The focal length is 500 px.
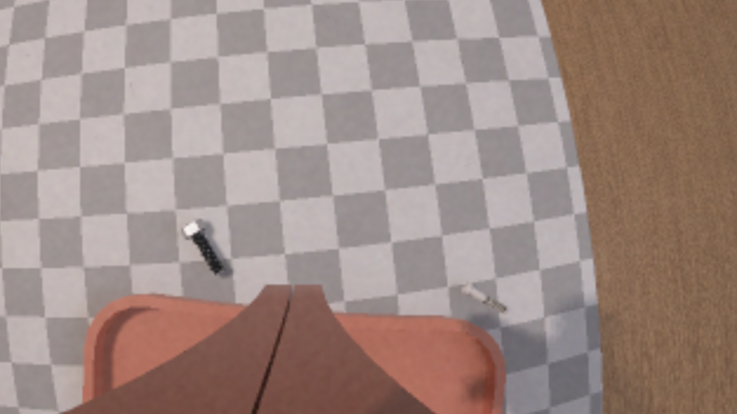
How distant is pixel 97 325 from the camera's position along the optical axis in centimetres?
29.6

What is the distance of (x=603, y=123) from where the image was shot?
1373mm

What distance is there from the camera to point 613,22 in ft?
4.654

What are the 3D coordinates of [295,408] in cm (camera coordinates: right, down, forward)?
(-0.9, 2.6, 6.0)

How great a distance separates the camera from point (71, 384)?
30.7 centimetres

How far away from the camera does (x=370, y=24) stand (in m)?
0.363

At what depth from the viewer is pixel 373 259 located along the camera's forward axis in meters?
0.347

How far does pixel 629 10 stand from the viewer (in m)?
1.436

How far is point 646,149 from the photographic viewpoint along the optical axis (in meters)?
1.388
